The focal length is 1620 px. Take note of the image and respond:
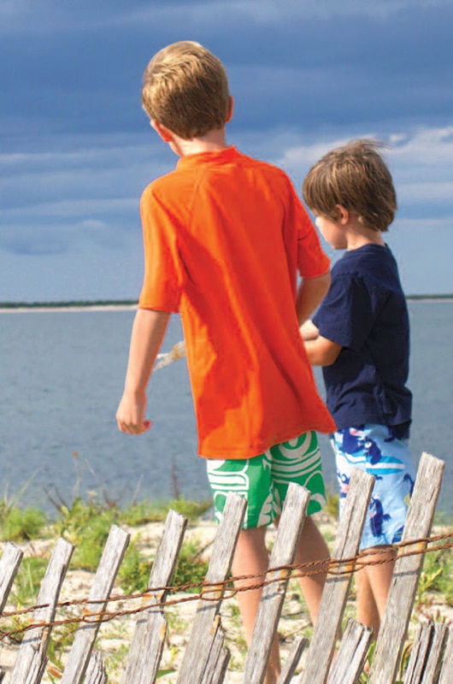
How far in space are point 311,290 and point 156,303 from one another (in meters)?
0.89

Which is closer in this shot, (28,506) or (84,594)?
(84,594)

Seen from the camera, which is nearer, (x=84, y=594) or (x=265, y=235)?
(x=265, y=235)

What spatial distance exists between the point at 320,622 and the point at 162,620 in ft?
1.30

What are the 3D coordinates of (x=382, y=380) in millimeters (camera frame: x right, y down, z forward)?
(525, 131, 5457)

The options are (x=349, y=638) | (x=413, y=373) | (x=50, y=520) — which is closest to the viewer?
(x=349, y=638)

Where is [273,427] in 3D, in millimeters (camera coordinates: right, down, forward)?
(138, 247, 4714)

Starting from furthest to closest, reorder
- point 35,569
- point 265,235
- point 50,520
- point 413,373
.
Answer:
point 413,373, point 50,520, point 35,569, point 265,235

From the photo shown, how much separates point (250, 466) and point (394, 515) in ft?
2.88

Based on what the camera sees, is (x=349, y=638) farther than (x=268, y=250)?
No

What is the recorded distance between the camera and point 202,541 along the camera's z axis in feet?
29.7

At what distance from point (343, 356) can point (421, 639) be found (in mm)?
1687

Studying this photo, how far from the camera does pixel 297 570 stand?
5.60 m

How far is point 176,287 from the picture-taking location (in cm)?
466

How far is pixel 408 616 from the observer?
12.7 ft

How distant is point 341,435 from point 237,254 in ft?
3.29

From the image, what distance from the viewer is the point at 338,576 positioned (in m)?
3.89

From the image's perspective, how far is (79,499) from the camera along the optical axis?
9.67 meters

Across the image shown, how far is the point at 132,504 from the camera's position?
10.8 meters

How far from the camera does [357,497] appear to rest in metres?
3.90

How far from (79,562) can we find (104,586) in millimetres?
4146

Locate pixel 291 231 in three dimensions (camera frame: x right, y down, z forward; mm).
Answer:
(206, -349, 5118)

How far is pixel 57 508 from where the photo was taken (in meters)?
10.1
